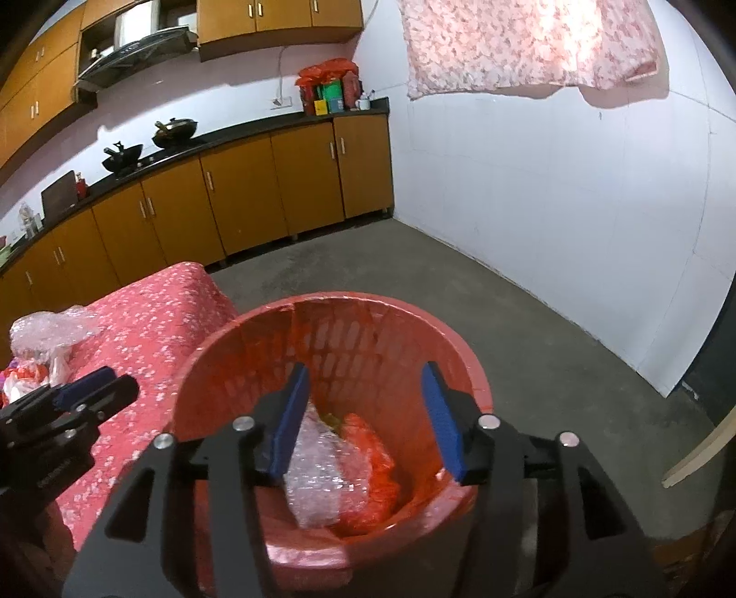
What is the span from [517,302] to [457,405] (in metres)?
1.139

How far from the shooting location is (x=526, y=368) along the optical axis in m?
0.784

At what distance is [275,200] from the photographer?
1532 millimetres

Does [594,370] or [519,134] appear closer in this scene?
[594,370]

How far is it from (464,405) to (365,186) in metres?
1.818

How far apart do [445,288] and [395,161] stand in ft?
3.241

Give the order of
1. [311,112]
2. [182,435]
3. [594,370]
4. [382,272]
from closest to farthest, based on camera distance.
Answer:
[182,435], [594,370], [382,272], [311,112]

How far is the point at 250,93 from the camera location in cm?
151.1

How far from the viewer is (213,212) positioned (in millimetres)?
1389

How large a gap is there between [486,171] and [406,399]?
1117 millimetres

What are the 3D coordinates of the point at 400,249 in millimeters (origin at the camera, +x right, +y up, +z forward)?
(191, 283, 1538)

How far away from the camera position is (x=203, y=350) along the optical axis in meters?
0.251

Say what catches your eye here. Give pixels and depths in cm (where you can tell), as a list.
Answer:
- red-orange bag [373,460]: 29.7 cm
- red plastic basket bin [258,331]: 30.4 cm
- pale plank [704,451]
- red flowered cloth [147,313]: 33.2 cm

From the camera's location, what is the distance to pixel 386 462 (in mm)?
299

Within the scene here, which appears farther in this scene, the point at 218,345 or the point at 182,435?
the point at 218,345

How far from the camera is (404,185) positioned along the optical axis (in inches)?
66.64

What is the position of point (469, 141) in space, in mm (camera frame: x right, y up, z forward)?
(471, 723, 1074)

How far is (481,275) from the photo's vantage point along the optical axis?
1250 millimetres
